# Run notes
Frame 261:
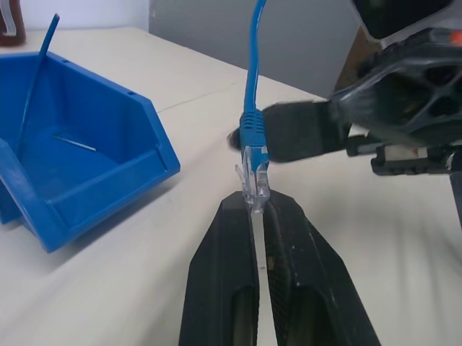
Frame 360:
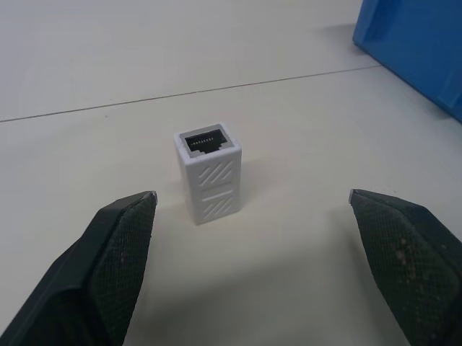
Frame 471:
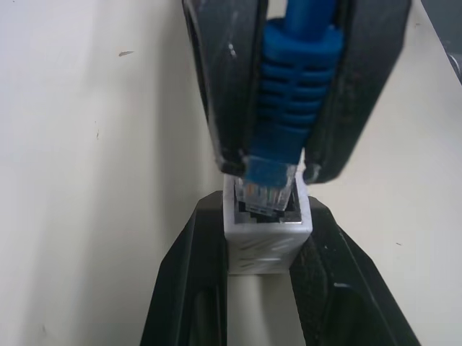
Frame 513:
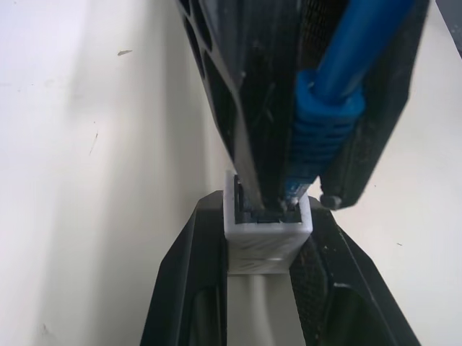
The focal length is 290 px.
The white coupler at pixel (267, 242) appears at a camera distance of 7 cm.
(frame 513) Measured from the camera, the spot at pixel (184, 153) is 12 cm away.
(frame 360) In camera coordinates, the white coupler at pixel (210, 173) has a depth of 10 cm.
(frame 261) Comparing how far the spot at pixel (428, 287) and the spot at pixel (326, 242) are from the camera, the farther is the spot at pixel (428, 287).
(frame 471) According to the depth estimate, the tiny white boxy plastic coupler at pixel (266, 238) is 7 cm from the camera.
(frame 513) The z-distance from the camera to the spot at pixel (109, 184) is 11 cm.
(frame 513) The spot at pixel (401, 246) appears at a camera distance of 10 cm.
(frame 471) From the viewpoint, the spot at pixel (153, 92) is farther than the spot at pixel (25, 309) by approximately 4 cm.
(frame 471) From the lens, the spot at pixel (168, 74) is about 14 cm away.
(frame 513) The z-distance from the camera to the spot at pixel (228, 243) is 7 cm.
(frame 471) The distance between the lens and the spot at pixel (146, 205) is 11 cm.
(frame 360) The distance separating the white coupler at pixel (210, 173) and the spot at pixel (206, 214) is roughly 2 cm.
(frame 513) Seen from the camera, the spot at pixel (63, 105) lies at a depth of 13 cm.
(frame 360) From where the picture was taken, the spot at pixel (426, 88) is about 18 cm away.
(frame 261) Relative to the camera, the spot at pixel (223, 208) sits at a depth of 8 cm.
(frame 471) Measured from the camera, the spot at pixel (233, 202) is 7 cm away.
